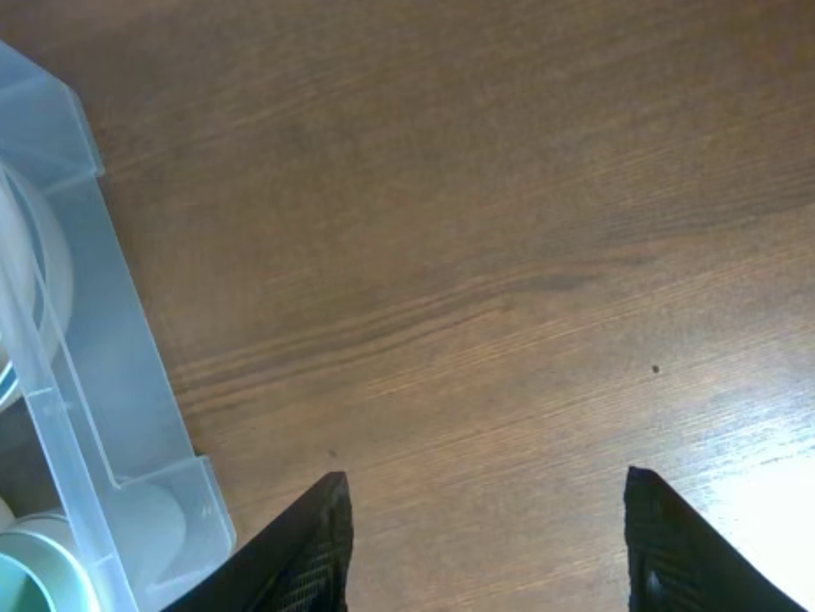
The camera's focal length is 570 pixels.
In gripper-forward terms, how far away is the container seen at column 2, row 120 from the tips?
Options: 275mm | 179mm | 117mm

275mm

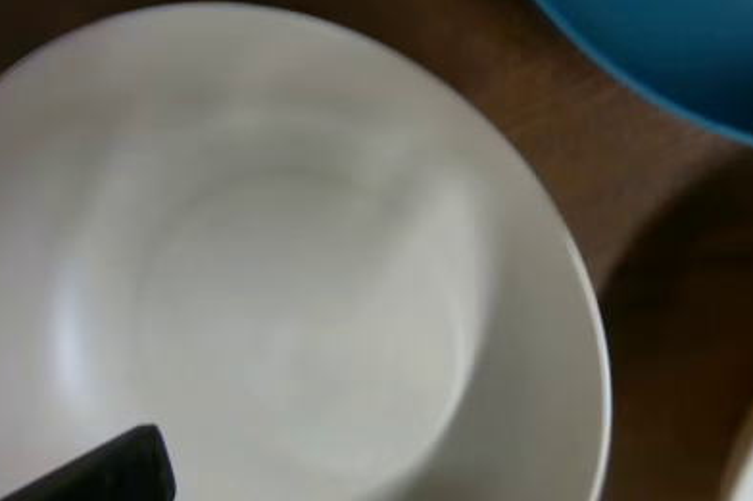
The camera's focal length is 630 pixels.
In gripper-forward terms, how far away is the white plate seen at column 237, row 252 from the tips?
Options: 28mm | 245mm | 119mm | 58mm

119mm

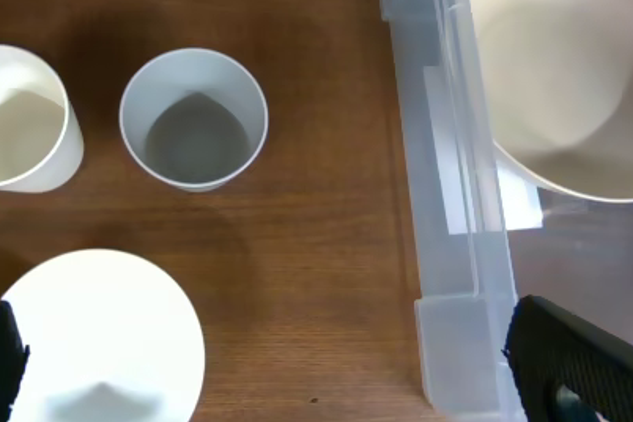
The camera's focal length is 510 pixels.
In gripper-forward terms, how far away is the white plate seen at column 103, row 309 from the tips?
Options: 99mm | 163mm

163mm

